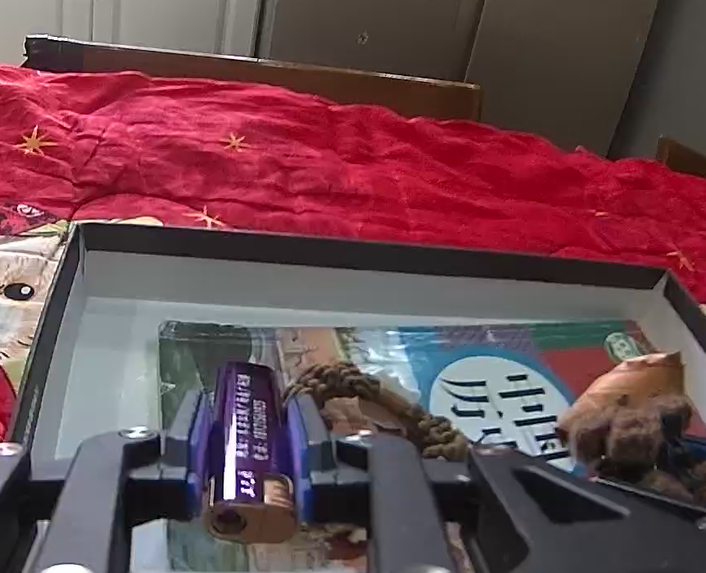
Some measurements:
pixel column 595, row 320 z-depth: 322 mm.
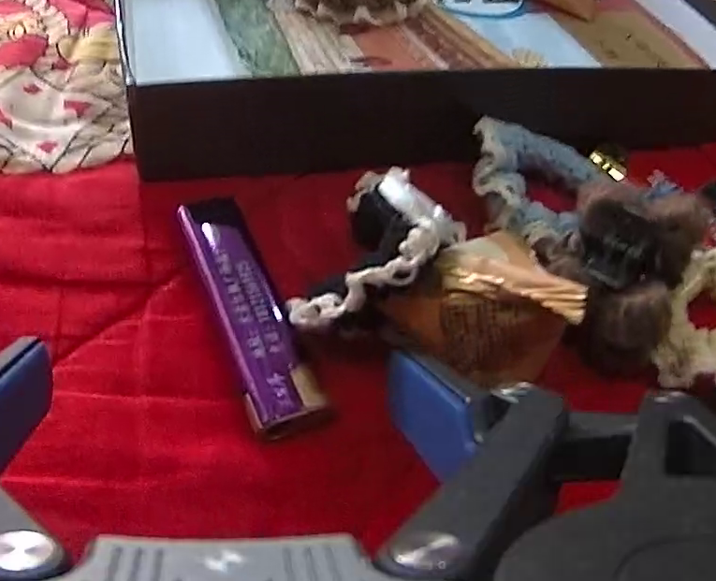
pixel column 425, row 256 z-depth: 169 mm.
